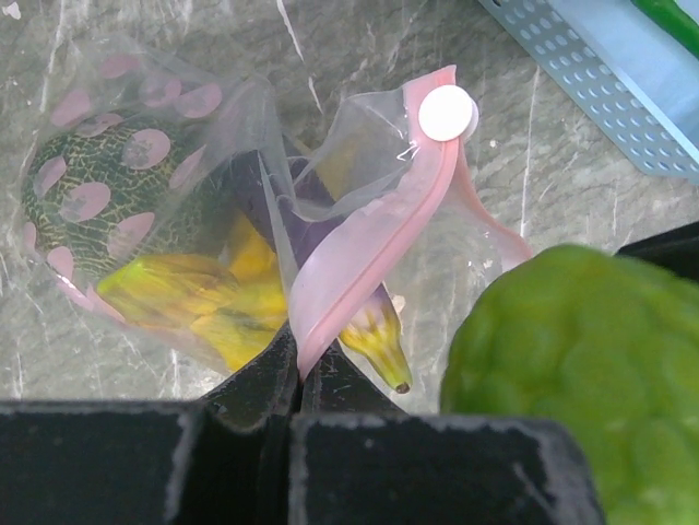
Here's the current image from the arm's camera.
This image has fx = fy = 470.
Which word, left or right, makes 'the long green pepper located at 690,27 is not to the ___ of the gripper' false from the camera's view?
right
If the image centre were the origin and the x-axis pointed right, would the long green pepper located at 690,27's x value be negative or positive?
positive
